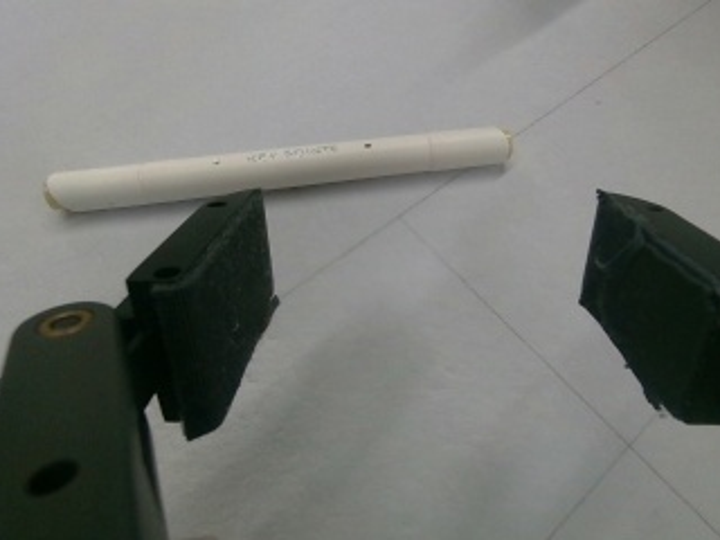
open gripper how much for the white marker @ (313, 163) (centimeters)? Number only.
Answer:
1.3
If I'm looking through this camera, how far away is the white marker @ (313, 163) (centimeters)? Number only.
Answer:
15.4
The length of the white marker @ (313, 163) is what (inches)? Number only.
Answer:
5.7
